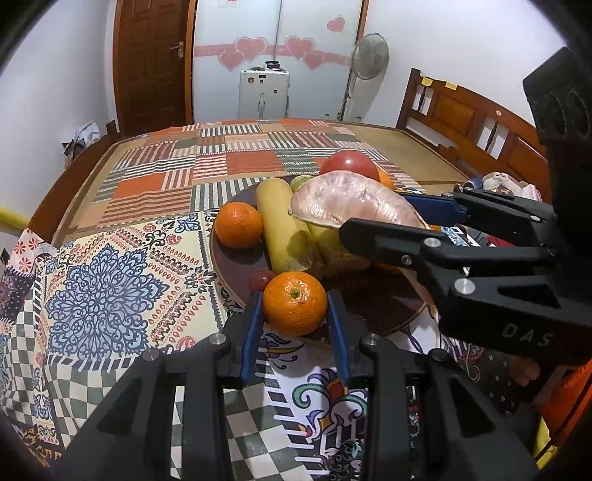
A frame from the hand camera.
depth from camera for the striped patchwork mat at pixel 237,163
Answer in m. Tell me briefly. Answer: I'd say 0.706 metres.
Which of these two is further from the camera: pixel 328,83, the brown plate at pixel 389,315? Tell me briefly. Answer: Pixel 328,83 is deeper.
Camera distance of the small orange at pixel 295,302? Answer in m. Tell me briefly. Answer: I'd say 0.103 metres.
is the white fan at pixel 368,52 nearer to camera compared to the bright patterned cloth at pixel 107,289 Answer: no
